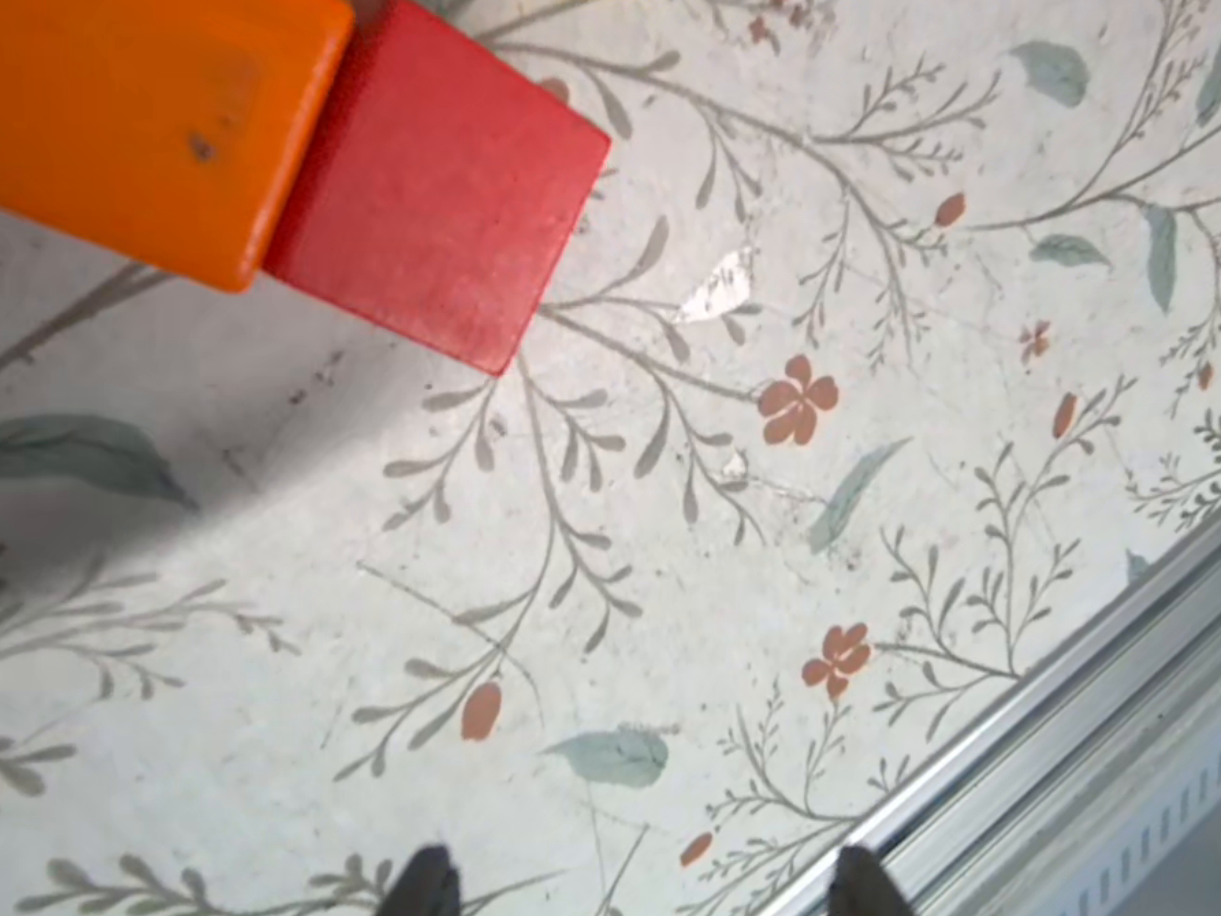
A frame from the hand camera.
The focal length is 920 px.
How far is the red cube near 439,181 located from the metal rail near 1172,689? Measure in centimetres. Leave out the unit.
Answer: 30.3
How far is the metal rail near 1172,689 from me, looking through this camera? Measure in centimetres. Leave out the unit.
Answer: 29.8
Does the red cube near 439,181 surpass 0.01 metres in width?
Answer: Yes.
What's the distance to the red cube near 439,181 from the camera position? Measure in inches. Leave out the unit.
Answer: 3.8
